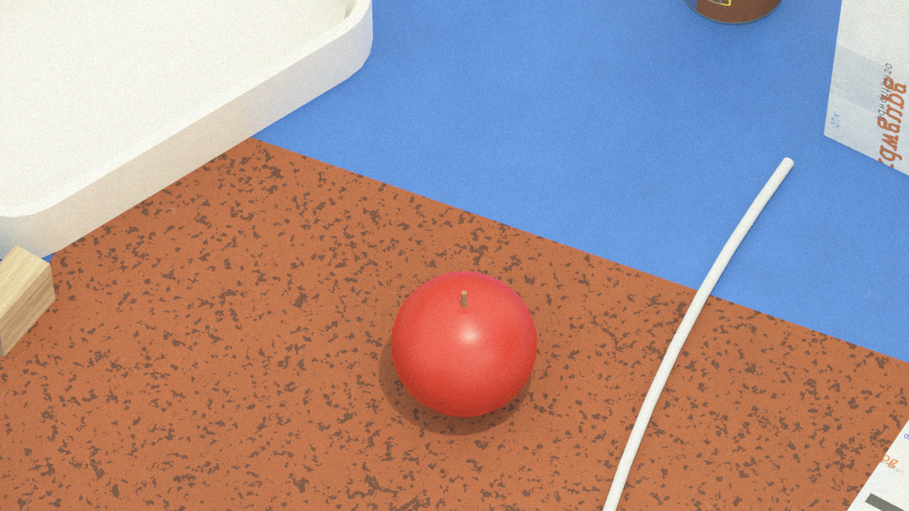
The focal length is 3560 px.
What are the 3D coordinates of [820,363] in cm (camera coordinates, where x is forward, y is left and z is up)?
(163.1, -16.8, -5.0)

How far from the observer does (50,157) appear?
1.70 metres

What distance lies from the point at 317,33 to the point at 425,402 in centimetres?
23.7

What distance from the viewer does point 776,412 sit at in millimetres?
1615

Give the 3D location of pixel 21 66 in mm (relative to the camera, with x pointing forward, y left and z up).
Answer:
(1729, 210, 92)

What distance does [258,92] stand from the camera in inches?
66.39

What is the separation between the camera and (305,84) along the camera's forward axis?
170.7 cm

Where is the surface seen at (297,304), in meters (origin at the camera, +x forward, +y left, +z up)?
(1.650, 0.073, -0.023)

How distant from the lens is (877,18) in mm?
1622

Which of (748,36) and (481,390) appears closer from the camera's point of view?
(481,390)

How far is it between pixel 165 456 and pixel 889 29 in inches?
15.02

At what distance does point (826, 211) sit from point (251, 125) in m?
0.28

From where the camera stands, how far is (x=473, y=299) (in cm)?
157.8

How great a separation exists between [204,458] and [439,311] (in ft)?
0.42

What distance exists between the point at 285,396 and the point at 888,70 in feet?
1.04

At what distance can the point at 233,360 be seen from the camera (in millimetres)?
1632

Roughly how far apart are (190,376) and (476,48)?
23.4 cm

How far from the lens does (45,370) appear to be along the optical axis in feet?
5.34

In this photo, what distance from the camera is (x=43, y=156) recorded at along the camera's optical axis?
169.7cm
